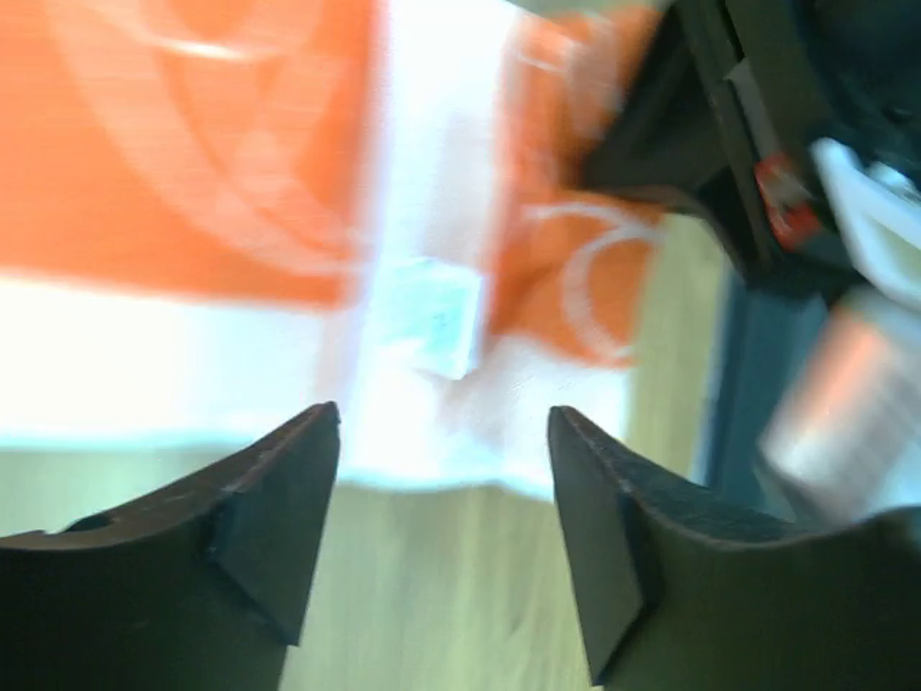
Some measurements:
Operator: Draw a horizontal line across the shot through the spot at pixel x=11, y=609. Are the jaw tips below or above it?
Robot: Above
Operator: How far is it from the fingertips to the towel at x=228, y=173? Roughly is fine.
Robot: About 13 cm
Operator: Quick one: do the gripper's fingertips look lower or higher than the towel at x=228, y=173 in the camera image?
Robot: Lower
